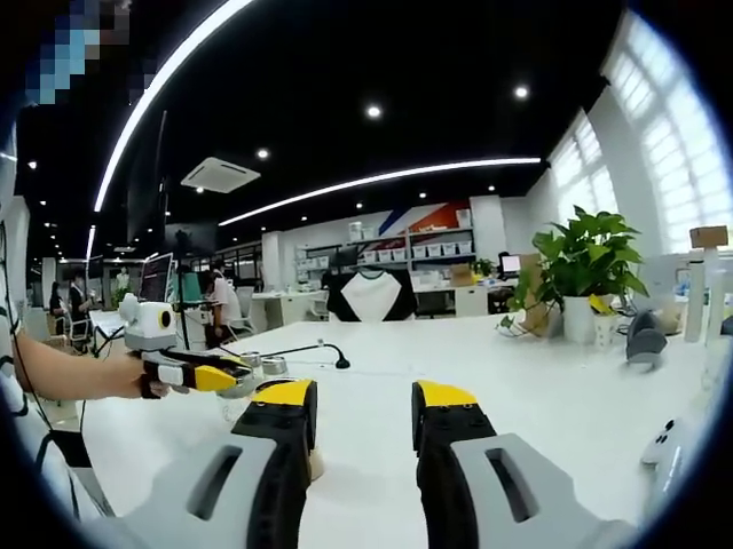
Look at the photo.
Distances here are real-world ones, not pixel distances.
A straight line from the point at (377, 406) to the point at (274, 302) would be 12.8 ft long.
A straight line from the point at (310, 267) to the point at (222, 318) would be 10.6 ft long.
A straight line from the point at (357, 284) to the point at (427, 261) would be 12.7 ft long.
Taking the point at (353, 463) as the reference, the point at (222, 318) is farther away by 6.3 ft.
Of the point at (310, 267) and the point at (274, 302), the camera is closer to the point at (274, 302).
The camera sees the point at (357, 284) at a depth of 4.4 ft.
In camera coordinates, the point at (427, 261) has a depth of 16.2 ft.
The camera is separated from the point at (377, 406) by 1.2 ft.
